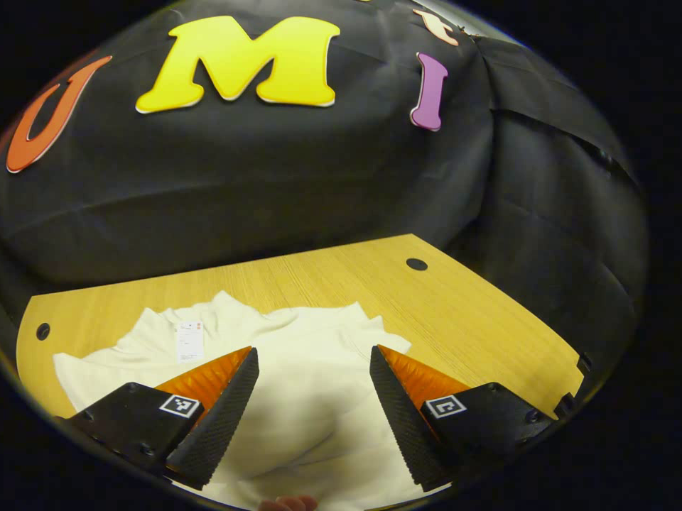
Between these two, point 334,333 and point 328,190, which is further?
point 328,190

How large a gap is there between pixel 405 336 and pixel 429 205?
1.618 feet

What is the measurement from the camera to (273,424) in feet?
0.506

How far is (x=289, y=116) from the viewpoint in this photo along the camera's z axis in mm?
326

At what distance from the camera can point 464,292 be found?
0.431 meters

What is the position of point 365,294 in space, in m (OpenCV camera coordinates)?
(0.044, 0.077, 0.395)

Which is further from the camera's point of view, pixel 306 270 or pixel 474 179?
pixel 474 179

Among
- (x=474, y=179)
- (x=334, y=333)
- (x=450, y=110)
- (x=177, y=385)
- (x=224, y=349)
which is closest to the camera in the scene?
(x=177, y=385)

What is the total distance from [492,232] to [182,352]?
961mm

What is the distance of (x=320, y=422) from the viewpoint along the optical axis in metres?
0.166

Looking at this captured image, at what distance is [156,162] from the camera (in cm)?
24.8

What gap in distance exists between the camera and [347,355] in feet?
0.831

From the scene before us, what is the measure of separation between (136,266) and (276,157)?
36.3cm

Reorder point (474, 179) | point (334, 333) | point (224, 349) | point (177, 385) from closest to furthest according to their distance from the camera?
point (177, 385) → point (224, 349) → point (334, 333) → point (474, 179)

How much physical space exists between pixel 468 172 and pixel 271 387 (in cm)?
84.2

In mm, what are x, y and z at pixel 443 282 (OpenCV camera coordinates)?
(225, 64, 457)

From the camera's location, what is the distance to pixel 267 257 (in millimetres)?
469

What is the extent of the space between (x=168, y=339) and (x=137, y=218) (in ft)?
0.808

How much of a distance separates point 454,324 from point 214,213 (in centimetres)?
47.4

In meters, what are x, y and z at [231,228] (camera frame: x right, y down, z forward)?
(-0.205, -0.060, 0.391)

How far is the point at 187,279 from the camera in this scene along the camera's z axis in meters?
0.348

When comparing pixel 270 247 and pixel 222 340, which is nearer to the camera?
pixel 222 340

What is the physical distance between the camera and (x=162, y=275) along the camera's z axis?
0.349m
